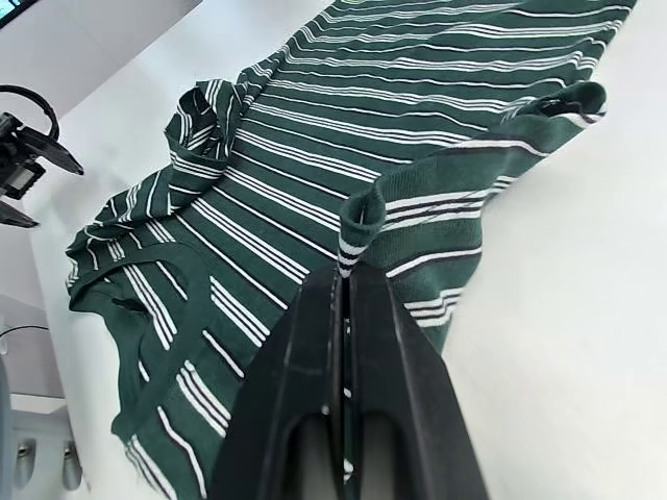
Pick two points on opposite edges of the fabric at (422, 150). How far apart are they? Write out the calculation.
Real span ≈ 38.2 cm
Edges: (117, 344), (620, 25)
Span in pixels = √((620 − 117)² + (344 − 25)²) = 596 px
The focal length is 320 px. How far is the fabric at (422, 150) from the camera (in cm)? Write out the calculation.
Distance from the camera = focal length × real span / span in pixels = 320 × 38.2 / 596 = 20.5 cm
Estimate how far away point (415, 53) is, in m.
0.26
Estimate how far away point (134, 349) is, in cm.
20.4
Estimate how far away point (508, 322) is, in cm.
13.2
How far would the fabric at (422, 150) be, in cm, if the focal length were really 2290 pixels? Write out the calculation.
Distance from the camera = focal length × real span / span in pixels = 2290 × 38.2 / 596 = 146.8 cm
